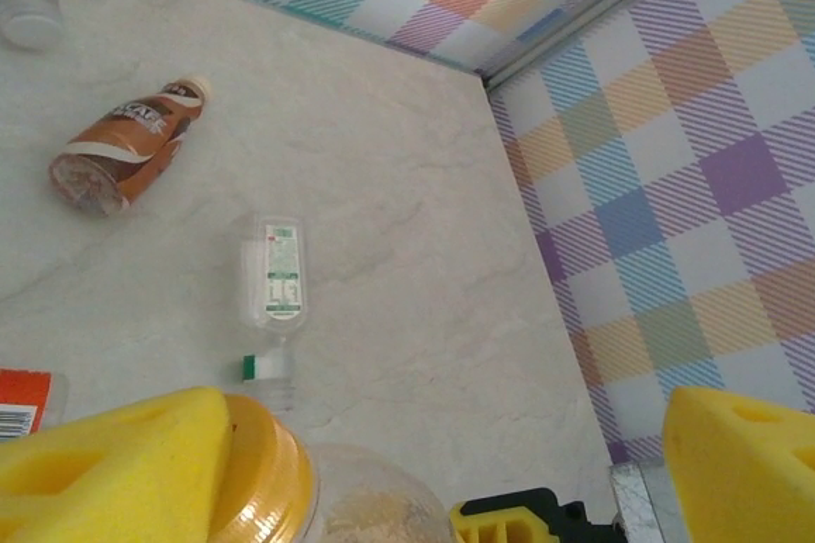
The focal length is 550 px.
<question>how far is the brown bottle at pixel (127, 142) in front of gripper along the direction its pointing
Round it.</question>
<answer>Approx. 31 centimetres.</answer>
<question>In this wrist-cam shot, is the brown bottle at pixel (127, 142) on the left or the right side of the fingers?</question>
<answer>Looks like left.</answer>
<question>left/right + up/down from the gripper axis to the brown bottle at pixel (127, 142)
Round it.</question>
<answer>Shift 23 centimetres to the left and 6 centimetres down.</answer>
